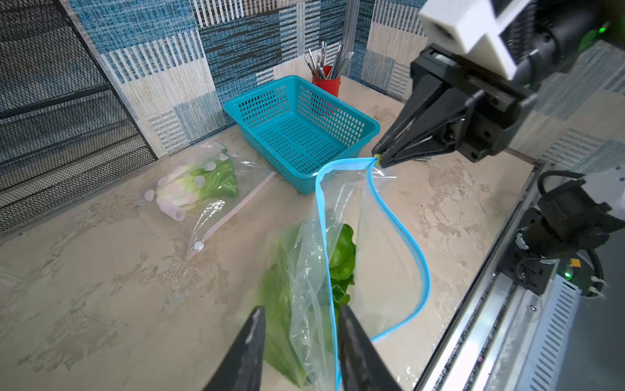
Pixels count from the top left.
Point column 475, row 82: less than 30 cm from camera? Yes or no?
Yes.
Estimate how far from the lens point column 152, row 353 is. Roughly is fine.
34 cm.
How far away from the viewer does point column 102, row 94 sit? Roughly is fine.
46 cm.
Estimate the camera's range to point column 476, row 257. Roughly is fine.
43 cm.
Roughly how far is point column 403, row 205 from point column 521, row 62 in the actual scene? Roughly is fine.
37 cm.
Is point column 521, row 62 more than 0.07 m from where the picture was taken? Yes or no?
Yes.
